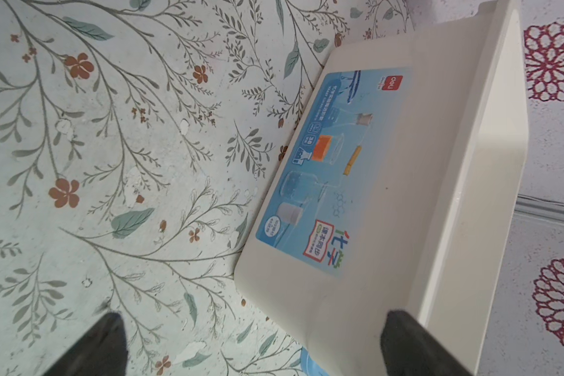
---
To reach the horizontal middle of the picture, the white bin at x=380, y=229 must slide left.
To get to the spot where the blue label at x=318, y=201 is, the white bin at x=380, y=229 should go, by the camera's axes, 4cm left, 1cm up and 5cm forward.
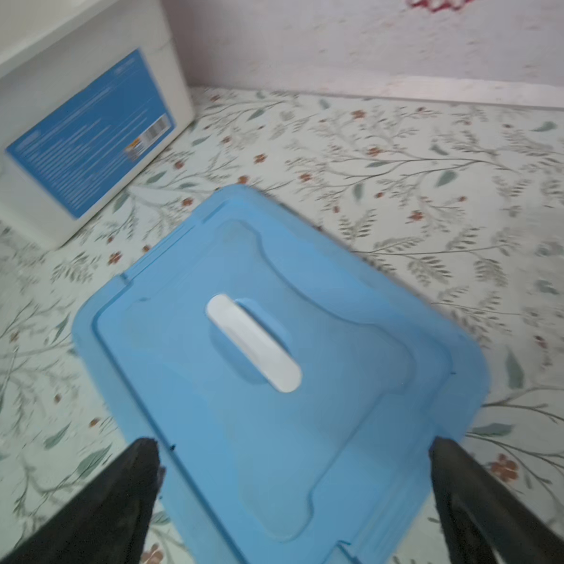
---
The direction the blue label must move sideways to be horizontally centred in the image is right.
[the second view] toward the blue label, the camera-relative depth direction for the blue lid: farther
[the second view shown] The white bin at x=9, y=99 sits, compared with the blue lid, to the left in the photo.
